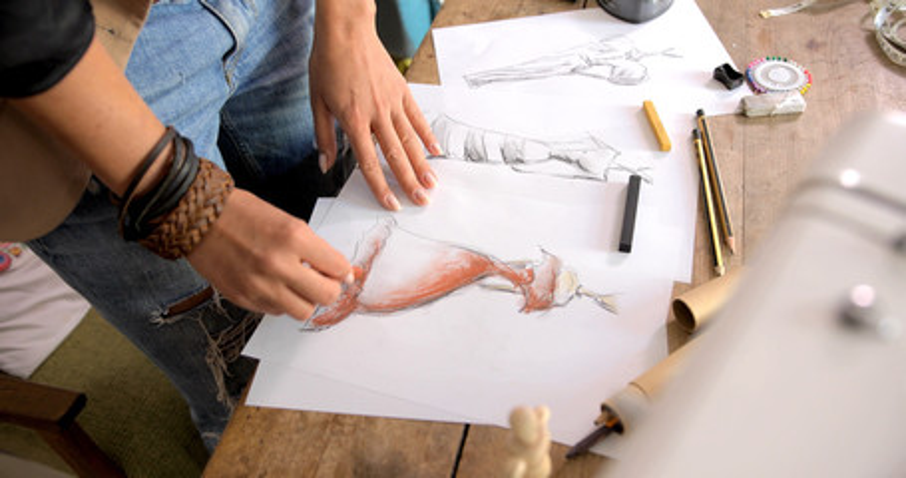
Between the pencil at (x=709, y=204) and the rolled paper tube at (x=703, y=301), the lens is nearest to the rolled paper tube.
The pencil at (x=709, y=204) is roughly 6 mm across.
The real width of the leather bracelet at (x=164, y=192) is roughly 18 mm.
